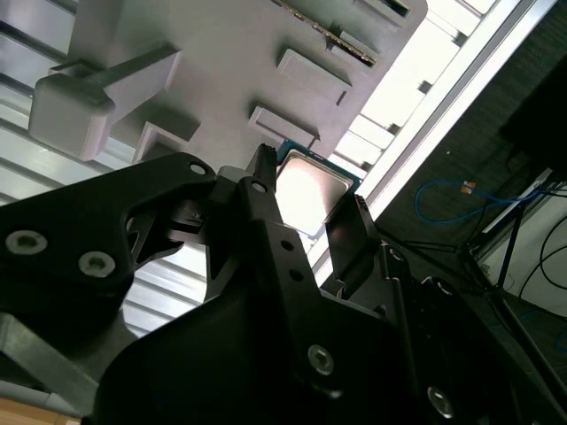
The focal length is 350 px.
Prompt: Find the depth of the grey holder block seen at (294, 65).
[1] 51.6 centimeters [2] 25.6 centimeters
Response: [2]

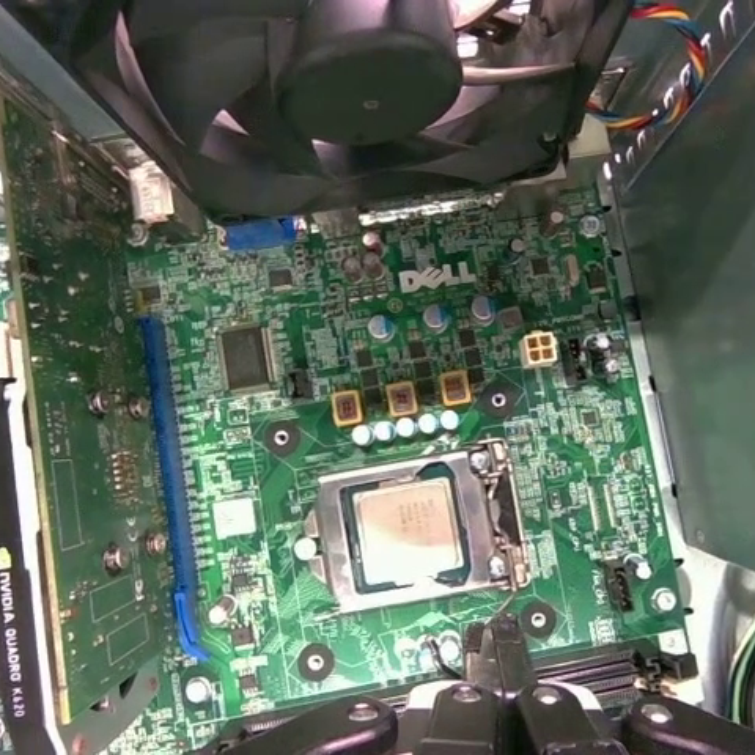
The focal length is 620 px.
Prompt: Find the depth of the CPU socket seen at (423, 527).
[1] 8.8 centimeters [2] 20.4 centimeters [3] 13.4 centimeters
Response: [2]

